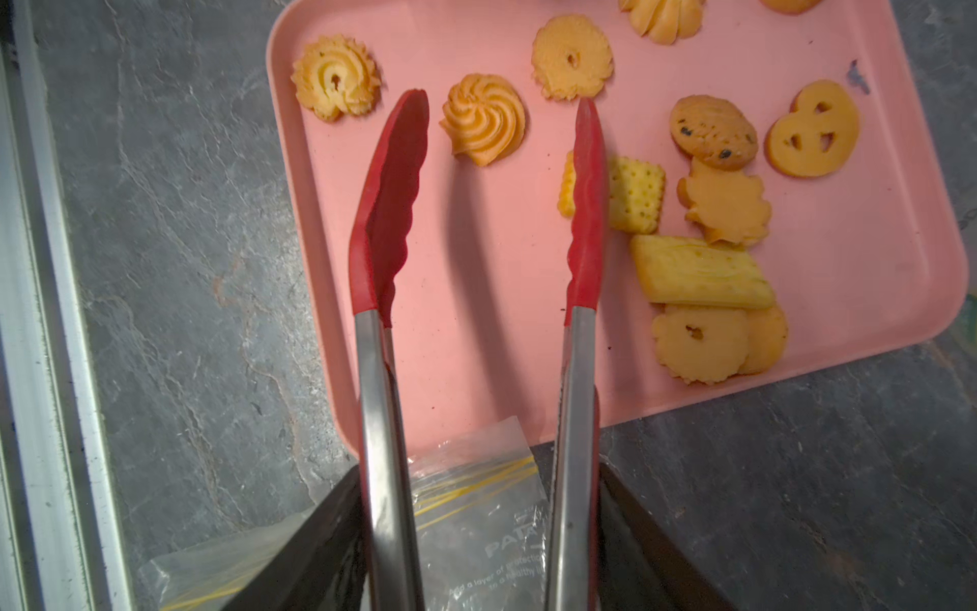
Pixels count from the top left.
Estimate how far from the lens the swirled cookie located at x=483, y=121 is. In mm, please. I'd estimate 162 mm.
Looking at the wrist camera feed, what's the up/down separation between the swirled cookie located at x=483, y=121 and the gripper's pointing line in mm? Just 84 mm up.
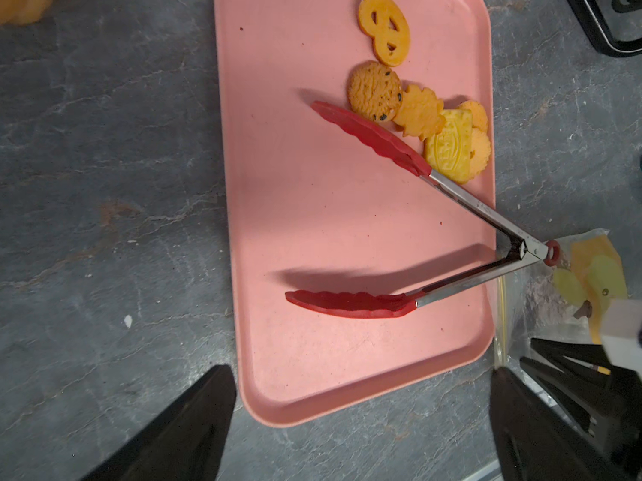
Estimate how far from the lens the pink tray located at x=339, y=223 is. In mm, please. I'd estimate 212 mm.
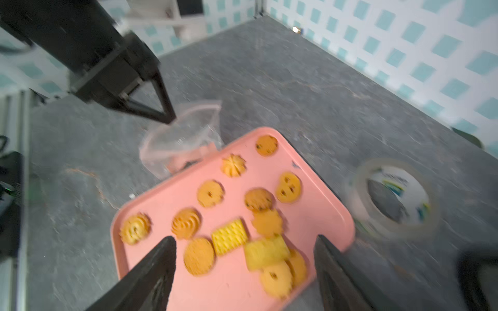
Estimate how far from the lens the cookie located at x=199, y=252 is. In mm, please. I'd estimate 239 mm.
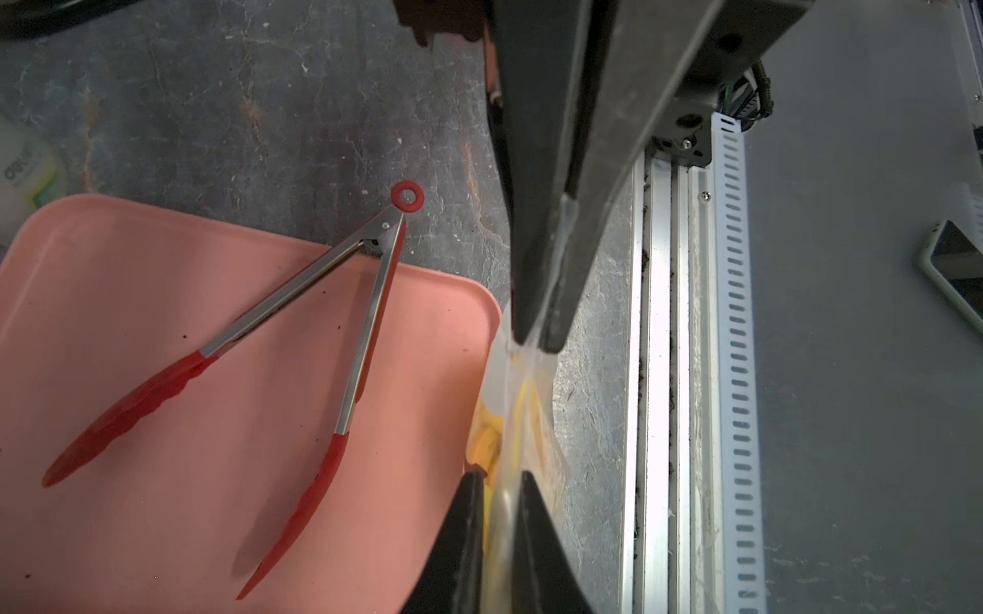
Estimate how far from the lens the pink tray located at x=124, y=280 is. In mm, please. I'd estimate 223 mm.
